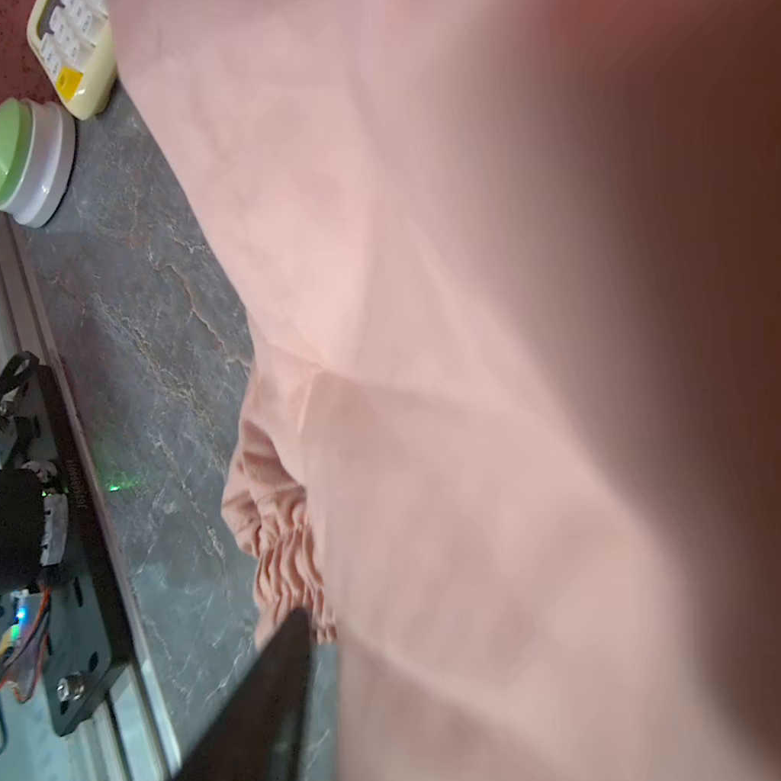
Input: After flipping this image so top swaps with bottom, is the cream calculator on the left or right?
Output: left
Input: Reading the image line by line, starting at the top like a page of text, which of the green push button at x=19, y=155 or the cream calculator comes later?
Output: the green push button
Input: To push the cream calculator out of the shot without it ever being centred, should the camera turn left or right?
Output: right
